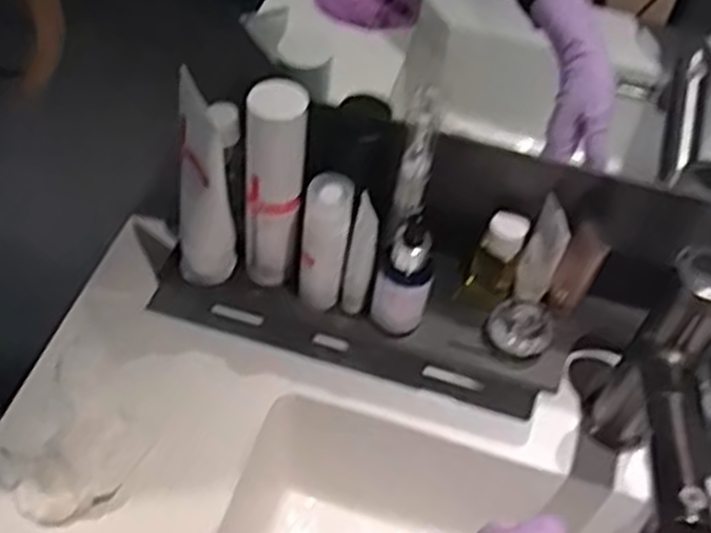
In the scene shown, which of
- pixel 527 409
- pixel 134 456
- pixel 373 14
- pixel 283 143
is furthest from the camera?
pixel 373 14

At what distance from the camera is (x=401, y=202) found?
1.798 feet

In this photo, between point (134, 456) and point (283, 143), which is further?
point (134, 456)

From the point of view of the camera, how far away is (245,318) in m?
0.670

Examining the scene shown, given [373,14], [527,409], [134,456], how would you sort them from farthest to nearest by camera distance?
1. [373,14]
2. [527,409]
3. [134,456]

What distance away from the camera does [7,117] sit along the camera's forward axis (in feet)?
4.101

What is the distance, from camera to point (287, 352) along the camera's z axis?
0.653 metres

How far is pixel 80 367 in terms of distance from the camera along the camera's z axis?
62.0 centimetres

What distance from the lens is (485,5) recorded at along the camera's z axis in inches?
39.67

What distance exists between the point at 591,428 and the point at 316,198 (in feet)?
0.914

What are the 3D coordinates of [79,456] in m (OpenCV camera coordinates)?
(-0.187, 0.129, 0.560)

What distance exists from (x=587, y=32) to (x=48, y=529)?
1.906 feet

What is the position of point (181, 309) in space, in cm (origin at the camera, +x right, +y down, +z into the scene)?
(-13.8, 3.4, 66.1)

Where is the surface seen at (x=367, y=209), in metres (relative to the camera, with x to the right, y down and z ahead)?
(0.008, -0.038, 0.546)

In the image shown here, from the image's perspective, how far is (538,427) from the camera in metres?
0.627

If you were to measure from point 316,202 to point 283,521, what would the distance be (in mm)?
286

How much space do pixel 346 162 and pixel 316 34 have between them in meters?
0.467

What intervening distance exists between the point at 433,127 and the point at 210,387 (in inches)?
10.20

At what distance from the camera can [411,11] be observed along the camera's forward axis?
3.189ft

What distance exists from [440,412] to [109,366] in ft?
0.830

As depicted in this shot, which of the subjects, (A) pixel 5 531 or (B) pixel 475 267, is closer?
(A) pixel 5 531

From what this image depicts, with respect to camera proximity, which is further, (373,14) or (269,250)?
(373,14)

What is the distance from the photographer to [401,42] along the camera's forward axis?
96.1 centimetres
